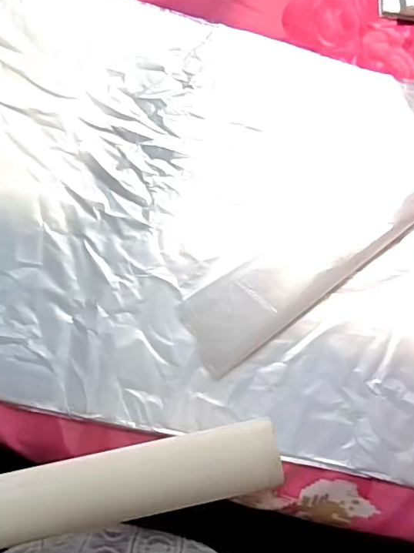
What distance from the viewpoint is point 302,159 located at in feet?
1.246

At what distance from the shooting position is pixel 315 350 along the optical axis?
0.369m

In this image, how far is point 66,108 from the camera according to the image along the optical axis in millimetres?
369

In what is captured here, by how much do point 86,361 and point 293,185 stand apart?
199mm

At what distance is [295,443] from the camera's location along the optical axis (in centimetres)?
35.4

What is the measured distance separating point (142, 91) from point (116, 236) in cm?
11.1

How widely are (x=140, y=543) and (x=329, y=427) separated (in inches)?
6.62

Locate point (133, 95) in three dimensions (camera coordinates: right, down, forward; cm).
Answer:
(-5.4, -13.4, 37.5)

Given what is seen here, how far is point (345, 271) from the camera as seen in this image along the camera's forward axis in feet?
1.186

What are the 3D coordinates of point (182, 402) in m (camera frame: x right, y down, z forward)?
(-0.017, 0.089, 0.353)

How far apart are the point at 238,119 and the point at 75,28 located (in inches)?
5.43

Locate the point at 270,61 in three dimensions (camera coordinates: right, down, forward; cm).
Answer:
(5.0, -16.8, 39.0)

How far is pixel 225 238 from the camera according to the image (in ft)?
1.209

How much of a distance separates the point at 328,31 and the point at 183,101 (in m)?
0.133

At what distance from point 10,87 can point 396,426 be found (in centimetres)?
37.6

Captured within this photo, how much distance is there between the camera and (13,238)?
0.359 metres

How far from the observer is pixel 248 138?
0.381 meters

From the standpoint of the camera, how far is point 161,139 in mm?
374
